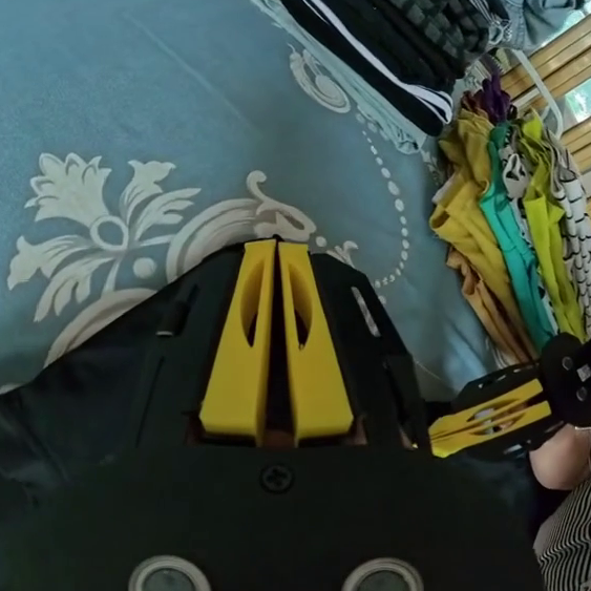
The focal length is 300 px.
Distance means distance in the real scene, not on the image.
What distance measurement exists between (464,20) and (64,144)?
468 mm

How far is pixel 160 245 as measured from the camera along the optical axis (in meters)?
0.206

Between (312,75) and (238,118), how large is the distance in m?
0.178

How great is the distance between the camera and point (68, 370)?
144 mm

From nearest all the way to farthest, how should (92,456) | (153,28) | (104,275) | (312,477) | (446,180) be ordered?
(312,477) → (92,456) → (104,275) → (153,28) → (446,180)

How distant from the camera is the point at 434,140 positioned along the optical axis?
48.8 centimetres

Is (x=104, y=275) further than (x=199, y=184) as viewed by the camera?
No

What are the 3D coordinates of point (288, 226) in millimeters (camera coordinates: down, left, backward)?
(-65, 7, -274)

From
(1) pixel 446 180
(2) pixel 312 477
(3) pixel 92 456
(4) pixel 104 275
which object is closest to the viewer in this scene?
(2) pixel 312 477

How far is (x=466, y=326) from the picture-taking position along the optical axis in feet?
1.332

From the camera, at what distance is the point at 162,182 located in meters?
0.213

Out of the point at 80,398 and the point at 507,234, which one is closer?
the point at 80,398

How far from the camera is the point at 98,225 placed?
0.181 m

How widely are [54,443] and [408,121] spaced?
0.535m

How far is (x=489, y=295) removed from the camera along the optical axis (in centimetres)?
39.8

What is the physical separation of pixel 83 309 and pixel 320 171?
27.0 cm

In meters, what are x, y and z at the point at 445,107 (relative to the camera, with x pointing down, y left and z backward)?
(-0.270, -0.229, -0.350)

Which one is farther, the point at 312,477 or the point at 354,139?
the point at 354,139

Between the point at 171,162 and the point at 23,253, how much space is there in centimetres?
14.0

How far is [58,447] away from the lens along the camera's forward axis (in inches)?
5.05

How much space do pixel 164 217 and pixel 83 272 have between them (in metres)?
0.075

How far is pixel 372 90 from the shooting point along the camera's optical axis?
36.6cm

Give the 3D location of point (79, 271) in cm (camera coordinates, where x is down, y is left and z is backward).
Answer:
(-1.3, 14.8, -17.0)
